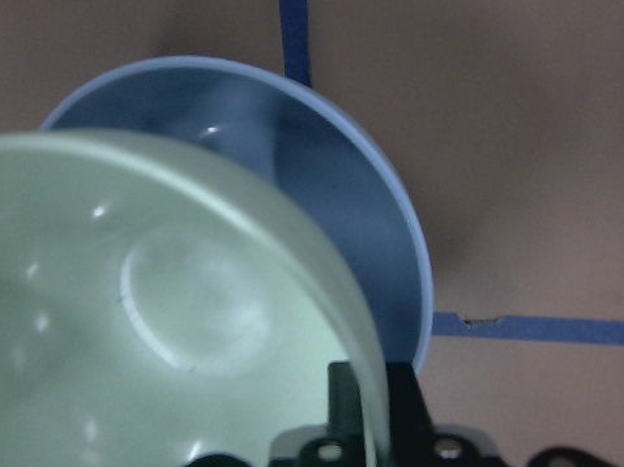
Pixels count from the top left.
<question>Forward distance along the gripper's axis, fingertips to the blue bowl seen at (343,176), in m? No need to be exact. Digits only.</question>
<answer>0.06</answer>
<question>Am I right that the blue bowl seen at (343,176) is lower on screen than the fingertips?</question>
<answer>no</answer>
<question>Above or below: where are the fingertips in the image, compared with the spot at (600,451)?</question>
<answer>above</answer>
